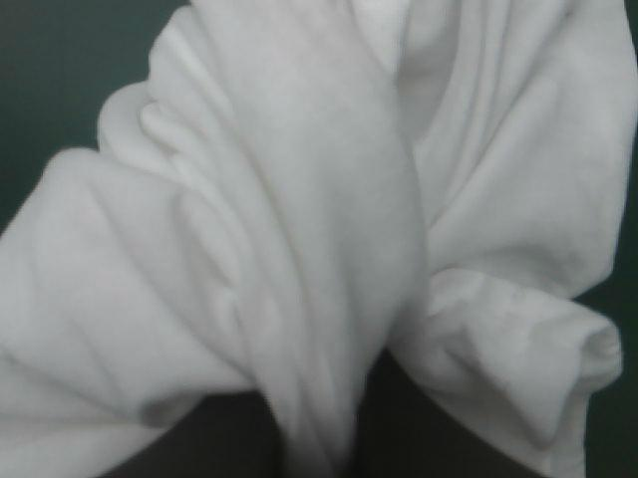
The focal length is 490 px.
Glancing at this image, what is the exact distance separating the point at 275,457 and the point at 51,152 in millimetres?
112

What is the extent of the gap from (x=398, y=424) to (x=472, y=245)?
6.3cm

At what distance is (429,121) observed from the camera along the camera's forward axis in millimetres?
117

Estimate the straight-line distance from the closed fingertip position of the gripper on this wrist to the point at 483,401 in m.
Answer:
0.047

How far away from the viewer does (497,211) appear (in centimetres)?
12.2

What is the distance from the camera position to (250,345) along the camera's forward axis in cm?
9.0

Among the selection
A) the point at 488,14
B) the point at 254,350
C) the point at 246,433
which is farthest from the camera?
the point at 488,14

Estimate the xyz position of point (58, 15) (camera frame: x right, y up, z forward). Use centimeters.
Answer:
(-6.9, 5.4, 13.4)

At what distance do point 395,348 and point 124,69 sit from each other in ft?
0.339

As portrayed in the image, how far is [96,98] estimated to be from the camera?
137mm

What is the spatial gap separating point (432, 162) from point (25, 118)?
0.111 m

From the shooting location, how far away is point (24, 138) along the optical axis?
138 mm

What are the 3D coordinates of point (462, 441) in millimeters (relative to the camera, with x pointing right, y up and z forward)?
(20, -30, 66)

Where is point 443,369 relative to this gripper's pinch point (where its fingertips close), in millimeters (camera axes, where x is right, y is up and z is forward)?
(31, -8, 6)

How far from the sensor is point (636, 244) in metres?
0.149

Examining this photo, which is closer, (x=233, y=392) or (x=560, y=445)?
(x=233, y=392)

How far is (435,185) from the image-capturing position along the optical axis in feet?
0.387

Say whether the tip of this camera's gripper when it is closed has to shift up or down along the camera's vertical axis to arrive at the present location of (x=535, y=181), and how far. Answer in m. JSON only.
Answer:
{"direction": "up", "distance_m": 0.040}

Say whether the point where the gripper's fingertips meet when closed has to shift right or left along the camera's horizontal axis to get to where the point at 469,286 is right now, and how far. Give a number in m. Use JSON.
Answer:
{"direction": "right", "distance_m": 0.038}

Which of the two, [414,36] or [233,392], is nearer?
[233,392]

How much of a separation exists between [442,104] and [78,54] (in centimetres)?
9.8

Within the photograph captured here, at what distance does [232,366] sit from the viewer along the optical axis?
0.088 m

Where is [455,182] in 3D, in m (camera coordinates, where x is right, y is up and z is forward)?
(0.034, 0.008, 0.120)

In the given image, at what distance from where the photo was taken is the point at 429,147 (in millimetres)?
117

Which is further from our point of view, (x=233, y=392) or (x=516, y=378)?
(x=516, y=378)

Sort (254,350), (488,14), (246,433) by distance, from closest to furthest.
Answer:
(246,433), (254,350), (488,14)
